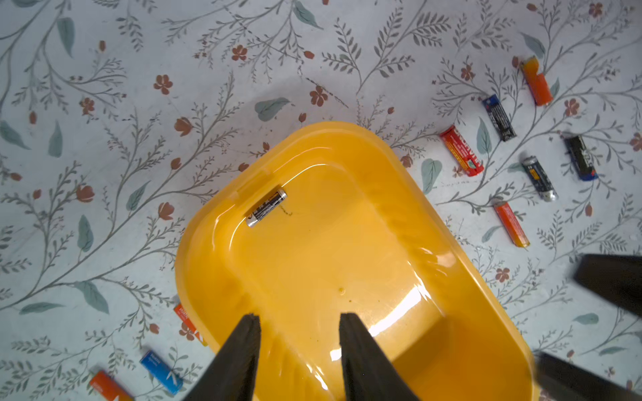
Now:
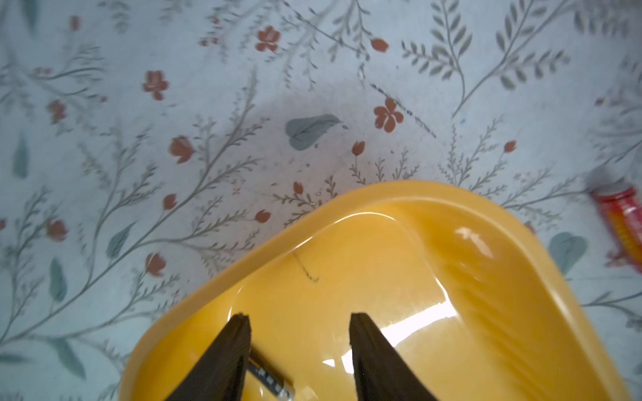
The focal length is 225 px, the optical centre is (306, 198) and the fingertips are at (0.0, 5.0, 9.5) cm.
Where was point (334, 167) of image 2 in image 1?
[288, 130]
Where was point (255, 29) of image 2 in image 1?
[231, 47]
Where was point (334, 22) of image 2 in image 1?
[280, 42]
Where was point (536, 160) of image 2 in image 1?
[406, 117]
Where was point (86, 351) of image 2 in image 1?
[109, 289]
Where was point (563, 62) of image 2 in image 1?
[411, 61]
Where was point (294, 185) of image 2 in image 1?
[263, 144]
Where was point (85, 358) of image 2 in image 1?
[108, 295]
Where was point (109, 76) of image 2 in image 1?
[129, 79]
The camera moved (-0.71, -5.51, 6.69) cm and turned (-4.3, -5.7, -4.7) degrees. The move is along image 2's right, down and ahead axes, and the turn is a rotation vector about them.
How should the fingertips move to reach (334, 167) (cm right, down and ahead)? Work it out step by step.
Match in image 1: (288, 130)
Lens distortion: small, but non-square pixels can throw off triangulation
Depth by eye ~ 12.9 cm
Right of the camera = (x - centre x) * depth / focal length = (334 - 306) * 12.9 / 225 = 1.6 cm
Down from the camera = (y - centre y) * depth / focal length = (167 - 198) * 12.9 / 225 = -1.8 cm
From the fingertips = (right, down, depth) - fingertips = (1.6, -1.8, 12.9) - (0.0, 5.0, 9.5) = (1.6, -6.8, 3.4) cm
Would closing now pinch that exact spot? no
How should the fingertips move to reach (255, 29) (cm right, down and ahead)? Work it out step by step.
Match in image 1: (231, 47)
Lens distortion: small, but non-square pixels can throw off triangulation
Depth by eye ~ 12.7 cm
Right of the camera ~ -2.8 cm
Down from the camera ~ -8.9 cm
From the fingertips = (right, down, depth) - fingertips = (-2.8, -8.9, 12.7) - (0.0, 5.0, 9.5) = (-2.8, -13.9, 3.2) cm
Would closing now pinch that exact spot? no
